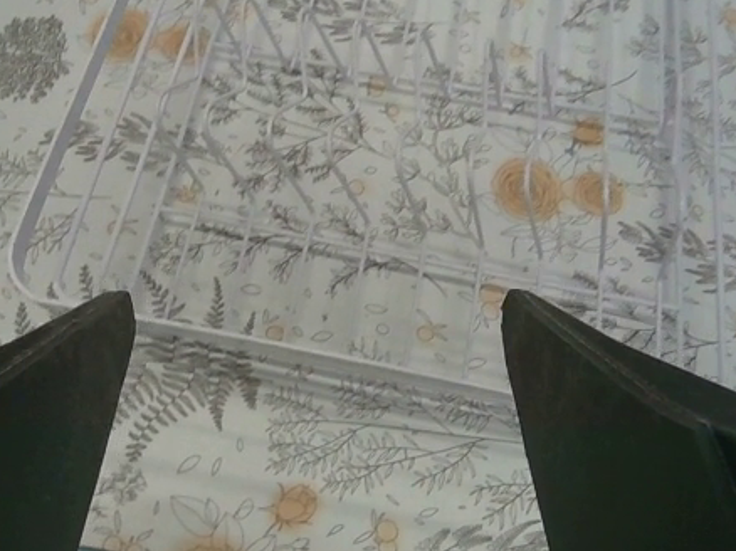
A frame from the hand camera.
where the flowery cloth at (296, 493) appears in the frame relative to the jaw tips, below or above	below
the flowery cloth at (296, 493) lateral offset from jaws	left: 1.1 centimetres
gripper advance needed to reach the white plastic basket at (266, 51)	26.0 centimetres
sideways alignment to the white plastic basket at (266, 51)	left: 3.4 centimetres
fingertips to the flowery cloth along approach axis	2.3 centimetres
